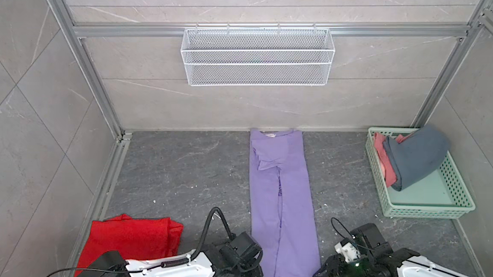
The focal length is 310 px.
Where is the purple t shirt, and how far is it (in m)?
(285, 234), 0.941 m
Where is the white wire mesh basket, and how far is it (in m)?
(279, 53), 0.982 m
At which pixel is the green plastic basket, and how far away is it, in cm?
(444, 193), 104.4 cm
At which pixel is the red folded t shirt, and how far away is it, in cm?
(158, 239), 89.8 cm
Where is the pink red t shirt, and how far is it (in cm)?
(390, 172), 101.5 cm
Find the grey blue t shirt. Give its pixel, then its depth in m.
(418, 157), 1.014 m
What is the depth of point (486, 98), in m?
0.918
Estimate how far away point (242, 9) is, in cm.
89.3
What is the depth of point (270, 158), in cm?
112.6
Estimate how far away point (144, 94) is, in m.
1.133
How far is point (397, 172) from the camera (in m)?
1.004
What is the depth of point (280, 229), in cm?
94.9
